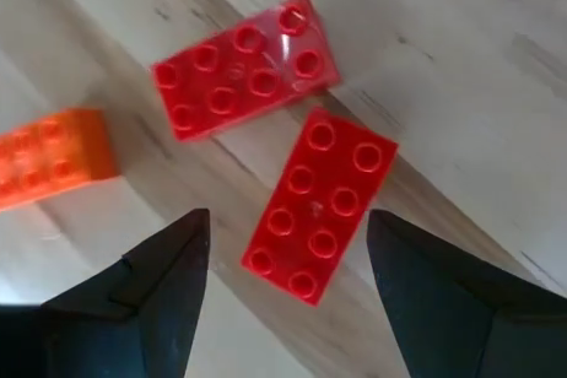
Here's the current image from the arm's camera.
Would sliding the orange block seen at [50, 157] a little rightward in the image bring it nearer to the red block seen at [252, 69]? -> Yes.
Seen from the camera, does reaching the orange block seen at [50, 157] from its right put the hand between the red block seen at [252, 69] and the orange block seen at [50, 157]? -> Yes.
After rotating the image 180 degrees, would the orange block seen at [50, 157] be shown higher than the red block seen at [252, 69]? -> Yes.
